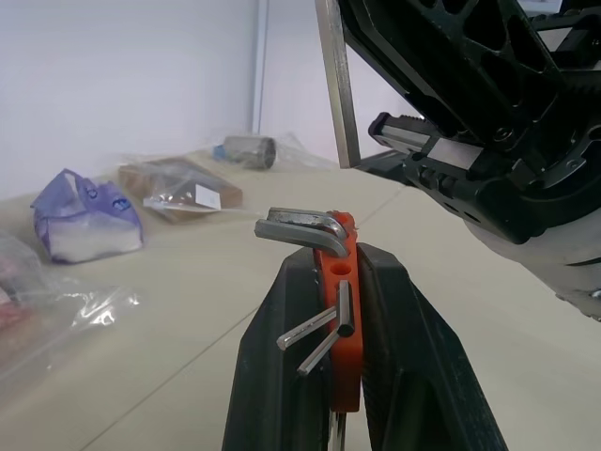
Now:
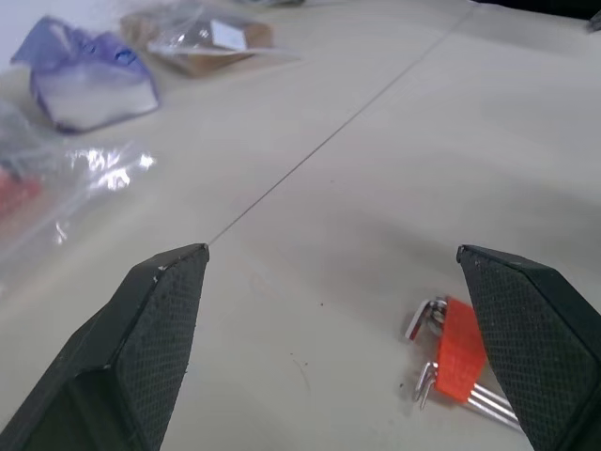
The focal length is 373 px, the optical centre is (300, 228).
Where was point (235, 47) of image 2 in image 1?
[212, 206]
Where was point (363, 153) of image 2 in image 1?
hidden
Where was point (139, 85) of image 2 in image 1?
[130, 231]
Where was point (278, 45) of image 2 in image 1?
[246, 206]
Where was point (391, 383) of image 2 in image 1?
out of view
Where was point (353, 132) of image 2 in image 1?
hidden
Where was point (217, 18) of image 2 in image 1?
[201, 182]
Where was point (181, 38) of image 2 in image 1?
[170, 197]
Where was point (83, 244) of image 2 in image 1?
[67, 372]
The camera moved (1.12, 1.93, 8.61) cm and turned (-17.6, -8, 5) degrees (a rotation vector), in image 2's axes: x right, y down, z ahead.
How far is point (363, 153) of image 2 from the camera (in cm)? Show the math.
Same point in image 1: hidden, so can't triangulate
Depth ≈ 29.7 cm
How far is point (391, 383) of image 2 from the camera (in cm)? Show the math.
Same point in image 1: out of view, so can't triangulate
Depth ≈ 17.4 cm
